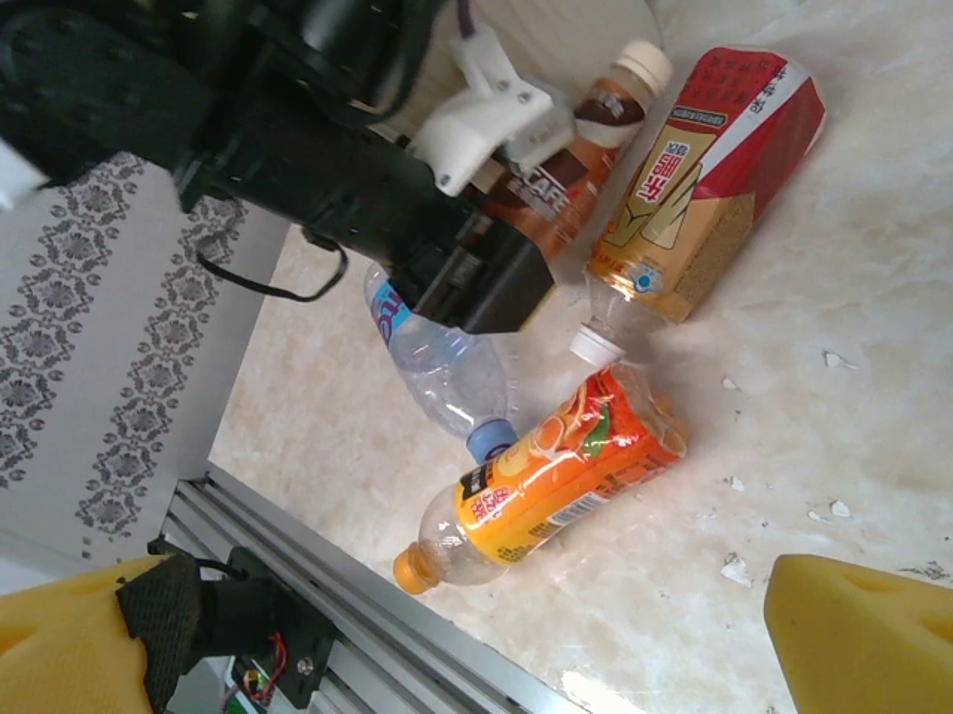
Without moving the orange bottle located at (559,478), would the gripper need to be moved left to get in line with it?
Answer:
Nope
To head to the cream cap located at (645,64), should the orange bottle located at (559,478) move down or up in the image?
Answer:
Up
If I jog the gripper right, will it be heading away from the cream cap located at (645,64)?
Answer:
Nope
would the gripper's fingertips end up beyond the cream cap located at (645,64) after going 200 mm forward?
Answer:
Nope
